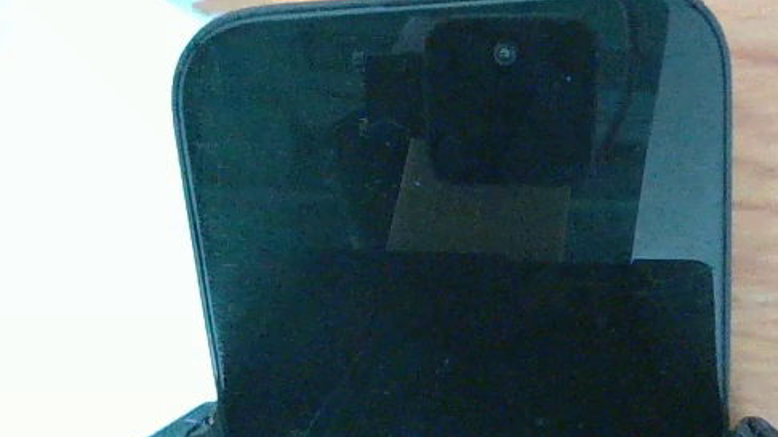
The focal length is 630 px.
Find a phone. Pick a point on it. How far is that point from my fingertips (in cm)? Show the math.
Where the fingertips would meet: pixel (482, 436), depth ≈ 9.6 cm
Phone: pixel (458, 197), depth ≈ 7.8 cm
Ahead = object depth - fingertip depth = 7.8 - 9.6 = -1.8 cm
Right of the fingertips ≈ -0.3 cm
Down from the fingertips ≈ -3.6 cm
Straight-line distance = √(ahead² + right² + down²) = √((-1.8)² + (-0.3)² + (-3.6)²) = 4.0 cm
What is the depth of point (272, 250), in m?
0.081
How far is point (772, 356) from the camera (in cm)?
9.3
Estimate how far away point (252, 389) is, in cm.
8.5
